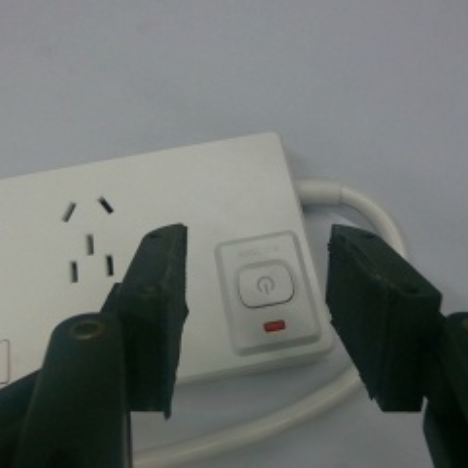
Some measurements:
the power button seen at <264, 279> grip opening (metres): 0.02
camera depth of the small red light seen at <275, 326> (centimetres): 14
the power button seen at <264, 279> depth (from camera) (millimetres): 143
